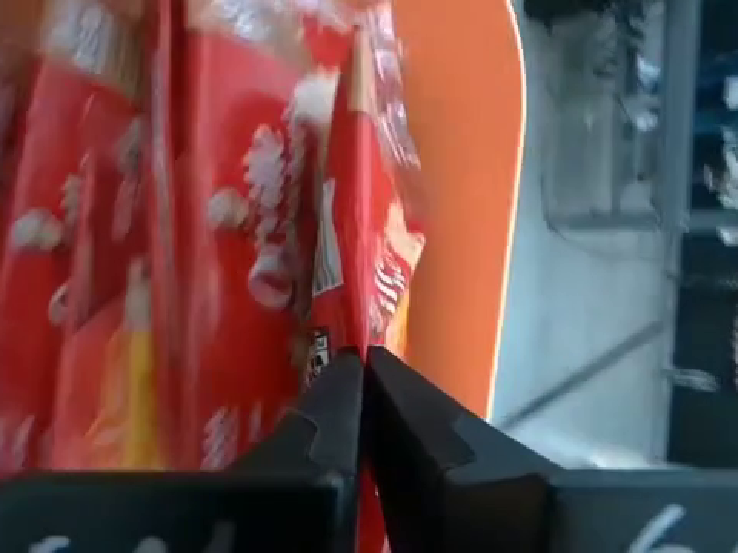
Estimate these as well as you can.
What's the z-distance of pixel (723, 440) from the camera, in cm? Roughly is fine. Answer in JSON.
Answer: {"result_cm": 399}
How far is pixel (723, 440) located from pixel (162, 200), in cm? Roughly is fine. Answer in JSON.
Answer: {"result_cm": 488}
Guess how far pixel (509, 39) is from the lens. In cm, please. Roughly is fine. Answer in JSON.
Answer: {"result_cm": 19}
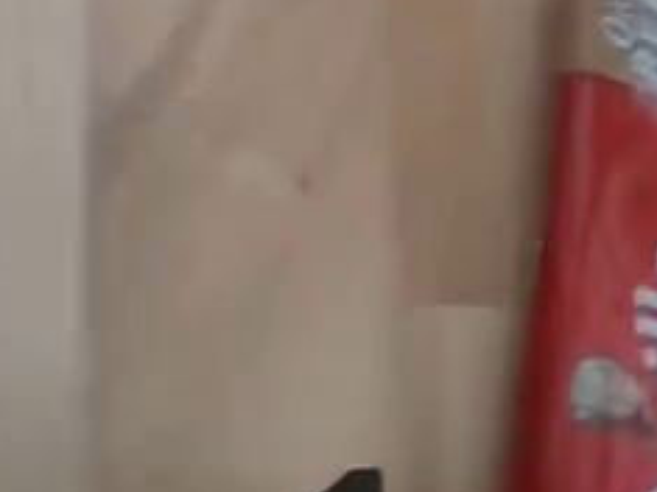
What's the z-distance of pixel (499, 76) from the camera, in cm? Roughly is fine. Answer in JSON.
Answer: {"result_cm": 15}
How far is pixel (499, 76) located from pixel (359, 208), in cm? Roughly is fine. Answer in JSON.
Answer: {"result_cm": 4}
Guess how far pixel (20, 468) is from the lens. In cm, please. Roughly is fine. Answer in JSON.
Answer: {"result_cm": 12}
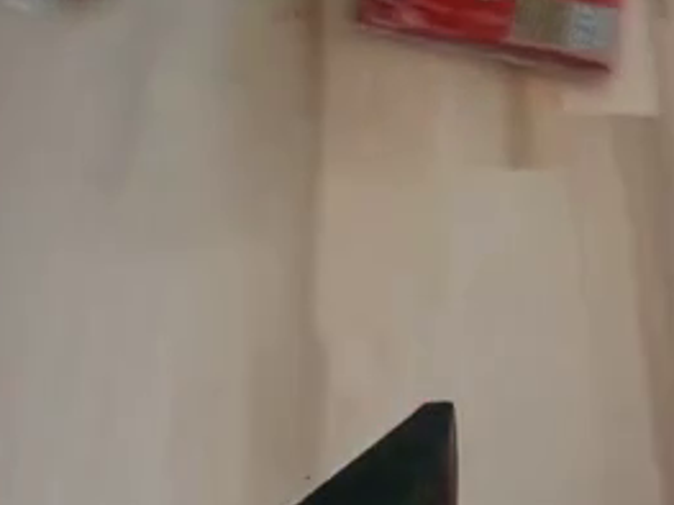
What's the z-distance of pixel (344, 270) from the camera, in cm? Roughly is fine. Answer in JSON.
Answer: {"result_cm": 29}
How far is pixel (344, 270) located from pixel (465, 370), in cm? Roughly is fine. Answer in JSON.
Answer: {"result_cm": 5}
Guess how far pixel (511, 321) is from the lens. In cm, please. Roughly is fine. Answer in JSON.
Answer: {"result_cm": 28}
